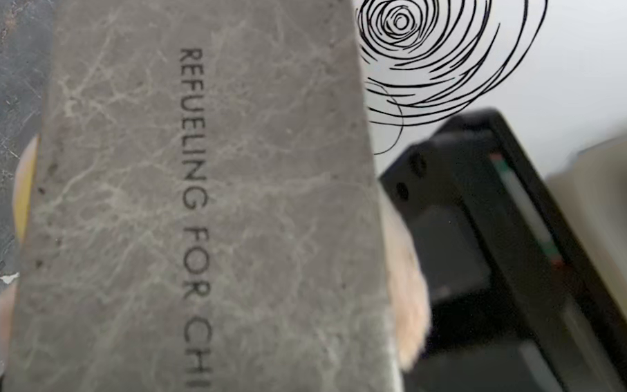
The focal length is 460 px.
i need the depth for the surface at x=148, y=123
In metres, please.
Roughly 0.086 m.
Where along the depth axis is the surface at x=119, y=247, counting from the camera, in metres?
Approximately 0.080 m.
How far into the scene is the surface at x=70, y=237, counting from the camera, in metres?
Maybe 0.079 m.
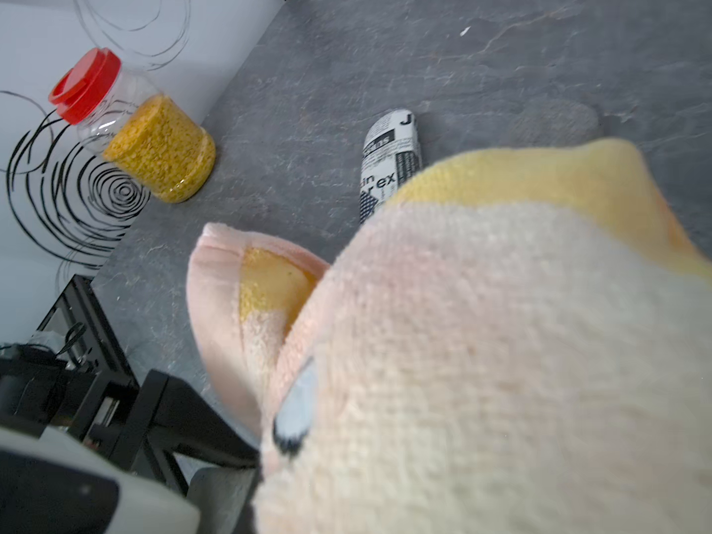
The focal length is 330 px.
i need the depth for the surface at x=573, y=83
In metres, please.
Roughly 0.331 m.
Where along the depth axis is the surface at x=697, y=23, counting from the camera, in metres?
Approximately 0.308 m.
How far into the scene is the surface at x=566, y=113, counting from the camera, in metres?
Maybe 0.284 m.
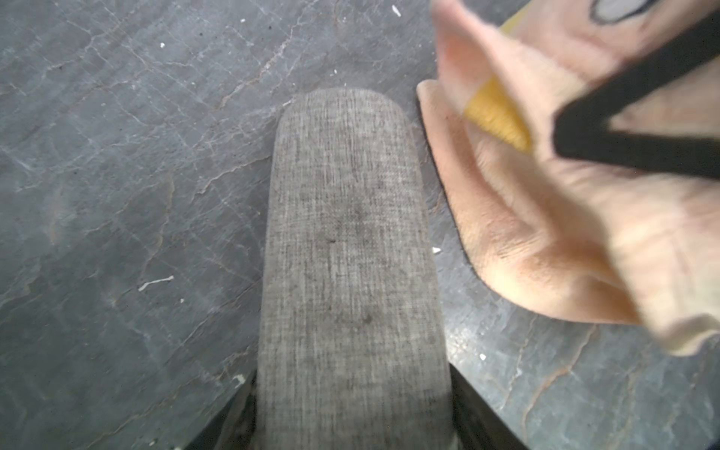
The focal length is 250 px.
i need the depth for the surface at x=550, y=45
In metres, please.
Roughly 0.093 m.
Where along the depth axis is the surface at x=68, y=80, counting from the camera, in metres?
Approximately 0.132 m.
How far into the scene is the surface at x=81, y=35, counting from the camera, in metres?
Maybe 0.137 m.
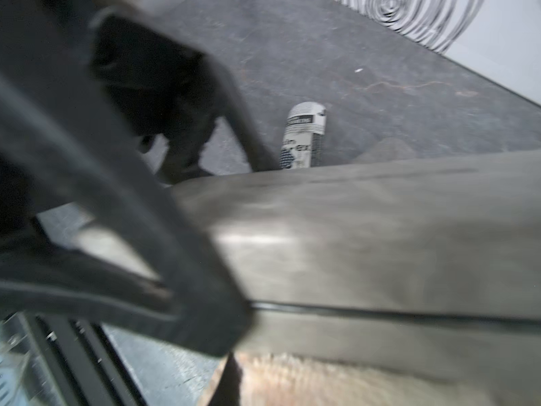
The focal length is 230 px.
i need the depth for the surface at x=310, y=32
In metres, please.
Roughly 0.483 m.
Where along the depth axis is the surface at x=374, y=61, counting from the camera, in metres?
Approximately 0.447 m.
How far into the scene is the surface at x=342, y=62, counting from the camera, in metres?
Maybe 0.449 m.
